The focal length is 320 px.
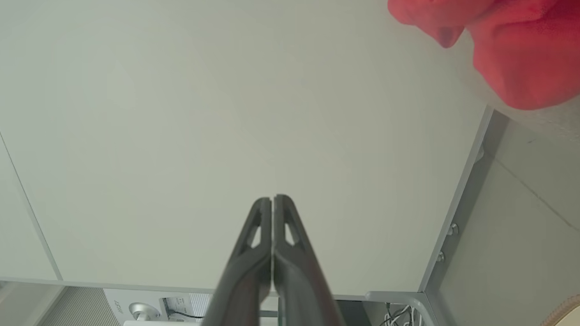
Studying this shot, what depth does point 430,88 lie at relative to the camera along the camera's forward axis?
0.714 m

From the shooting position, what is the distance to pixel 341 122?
2.437 feet

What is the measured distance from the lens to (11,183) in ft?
2.545

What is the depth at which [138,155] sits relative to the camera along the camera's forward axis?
762 millimetres

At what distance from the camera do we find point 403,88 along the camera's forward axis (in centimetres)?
71.2

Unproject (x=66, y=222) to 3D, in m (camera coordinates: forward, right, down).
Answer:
(0.844, -0.640, 0.169)

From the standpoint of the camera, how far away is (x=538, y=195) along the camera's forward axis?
66.2cm

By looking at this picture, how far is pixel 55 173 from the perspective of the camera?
76.9 cm

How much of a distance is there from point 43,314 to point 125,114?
1833 millimetres

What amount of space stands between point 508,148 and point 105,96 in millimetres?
940

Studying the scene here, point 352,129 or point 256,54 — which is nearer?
point 256,54

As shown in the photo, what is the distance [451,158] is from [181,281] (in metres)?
0.854

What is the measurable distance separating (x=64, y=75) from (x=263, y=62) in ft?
1.447

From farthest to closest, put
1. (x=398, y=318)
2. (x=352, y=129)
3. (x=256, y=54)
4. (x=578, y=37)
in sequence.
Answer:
(x=398, y=318) > (x=352, y=129) > (x=256, y=54) > (x=578, y=37)

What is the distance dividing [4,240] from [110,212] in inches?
14.43

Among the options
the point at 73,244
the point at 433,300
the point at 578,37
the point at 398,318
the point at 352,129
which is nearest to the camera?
the point at 578,37

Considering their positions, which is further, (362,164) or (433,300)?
(433,300)

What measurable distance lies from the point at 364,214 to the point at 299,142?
10.95 inches

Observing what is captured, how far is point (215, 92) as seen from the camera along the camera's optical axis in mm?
702

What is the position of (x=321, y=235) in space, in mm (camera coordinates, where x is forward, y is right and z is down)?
(888, 88, 207)

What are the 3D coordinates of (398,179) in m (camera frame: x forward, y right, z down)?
(0.814, 0.275, 0.043)

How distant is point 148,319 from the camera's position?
1.258 meters

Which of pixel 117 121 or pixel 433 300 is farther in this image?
pixel 433 300
